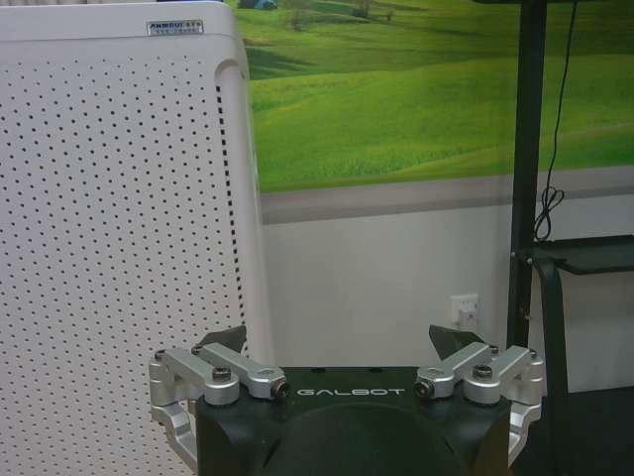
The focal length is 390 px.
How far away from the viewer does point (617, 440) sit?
1011 mm

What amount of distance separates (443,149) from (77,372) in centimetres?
95.0

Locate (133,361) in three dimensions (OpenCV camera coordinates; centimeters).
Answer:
(-27.4, 17.6, 58.0)

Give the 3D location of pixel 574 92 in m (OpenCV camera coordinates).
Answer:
(0.697, -0.407, 1.049)

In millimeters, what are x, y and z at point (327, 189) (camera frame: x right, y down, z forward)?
(27, -141, 1045)

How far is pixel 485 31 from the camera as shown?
0.997m

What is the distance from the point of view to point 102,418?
59.4 centimetres

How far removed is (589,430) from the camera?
41.29 inches

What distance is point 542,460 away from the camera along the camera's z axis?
0.960 m

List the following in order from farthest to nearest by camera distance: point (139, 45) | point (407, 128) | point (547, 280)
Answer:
point (407, 128), point (547, 280), point (139, 45)

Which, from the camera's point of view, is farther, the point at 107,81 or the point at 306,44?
the point at 306,44

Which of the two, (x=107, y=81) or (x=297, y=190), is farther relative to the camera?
(x=297, y=190)

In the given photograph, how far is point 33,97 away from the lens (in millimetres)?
495

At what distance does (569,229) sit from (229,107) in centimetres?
105.6

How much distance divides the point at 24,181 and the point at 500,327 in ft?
3.941

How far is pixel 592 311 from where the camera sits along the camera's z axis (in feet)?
3.925

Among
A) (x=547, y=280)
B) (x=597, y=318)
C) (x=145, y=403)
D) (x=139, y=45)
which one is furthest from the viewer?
(x=597, y=318)

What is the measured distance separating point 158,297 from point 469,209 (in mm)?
857

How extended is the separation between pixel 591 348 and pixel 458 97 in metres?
0.894

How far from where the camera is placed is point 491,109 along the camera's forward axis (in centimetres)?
103.9

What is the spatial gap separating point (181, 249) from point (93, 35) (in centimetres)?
29.1

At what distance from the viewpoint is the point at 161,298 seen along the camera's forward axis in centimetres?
56.4

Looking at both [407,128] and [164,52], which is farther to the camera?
[407,128]
